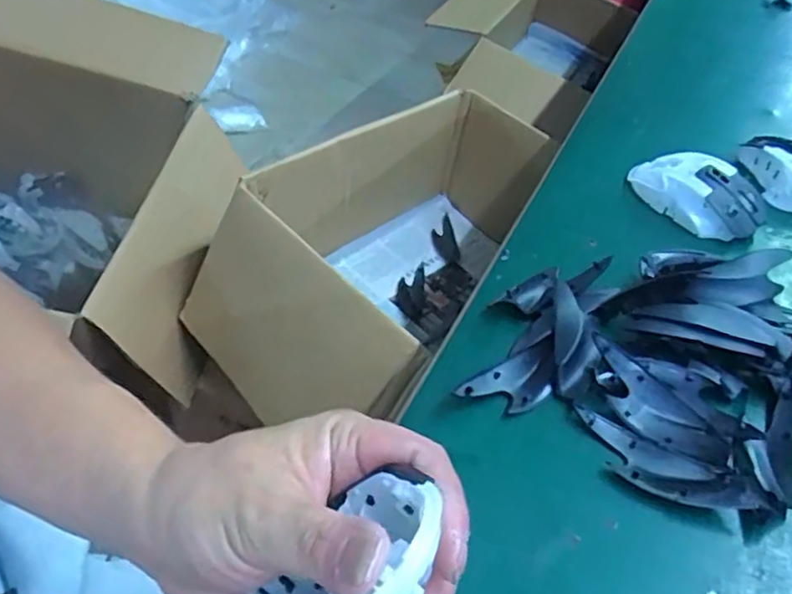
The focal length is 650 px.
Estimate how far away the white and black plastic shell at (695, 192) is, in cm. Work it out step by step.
Endpoints: (637, 164), (754, 234)
Physical size ≈ 11.6 cm
Size in the image = sqrt((754 - 637)^2 + (234 - 164)^2) = 136 px
Depth = focal length * physical size / size in the image = 650 * 11.6 / 136 = 55.4 cm
